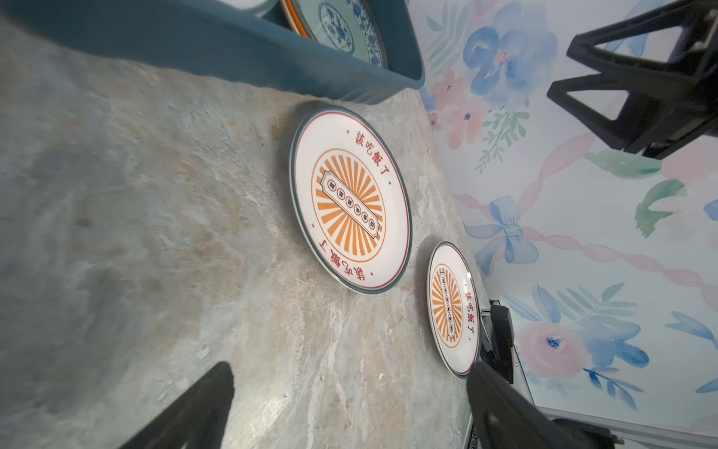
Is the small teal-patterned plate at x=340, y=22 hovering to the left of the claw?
yes
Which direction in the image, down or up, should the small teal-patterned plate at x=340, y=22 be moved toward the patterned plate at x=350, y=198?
down
